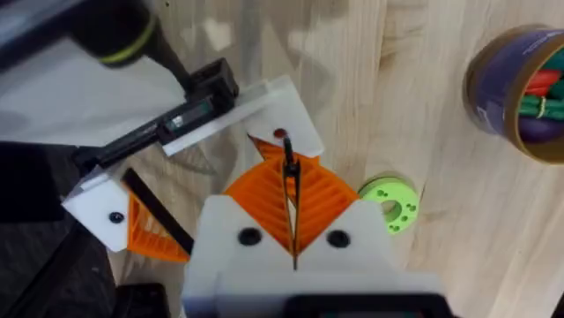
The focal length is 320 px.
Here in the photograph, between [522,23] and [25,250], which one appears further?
[25,250]

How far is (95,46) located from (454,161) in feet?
1.520

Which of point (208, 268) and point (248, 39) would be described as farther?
point (248, 39)

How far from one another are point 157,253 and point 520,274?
1.979 ft

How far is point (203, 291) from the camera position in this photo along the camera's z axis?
11.4cm

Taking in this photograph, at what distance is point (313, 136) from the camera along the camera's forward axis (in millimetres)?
213

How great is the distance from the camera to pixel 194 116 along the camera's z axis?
0.183 metres

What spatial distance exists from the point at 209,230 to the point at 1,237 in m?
1.866

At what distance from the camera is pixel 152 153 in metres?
0.397

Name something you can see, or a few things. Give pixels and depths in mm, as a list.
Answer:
- lime-green disc (390,198): 434 mm
- red screw (281,133): 211 mm
- white holder (286,105): 199 mm
- bucket (520,84): 308 mm

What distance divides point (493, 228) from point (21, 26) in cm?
59.8

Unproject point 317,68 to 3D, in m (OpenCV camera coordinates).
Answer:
(0.036, -0.099, 0.373)

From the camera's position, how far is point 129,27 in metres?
0.073

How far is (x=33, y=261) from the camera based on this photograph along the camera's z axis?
5.053 feet

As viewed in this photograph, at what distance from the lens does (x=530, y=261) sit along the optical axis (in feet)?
1.788

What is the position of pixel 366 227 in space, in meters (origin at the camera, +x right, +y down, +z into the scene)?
(0.036, 0.033, 0.145)

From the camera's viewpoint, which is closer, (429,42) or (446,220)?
(429,42)

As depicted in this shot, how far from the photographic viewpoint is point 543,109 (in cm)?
33.7
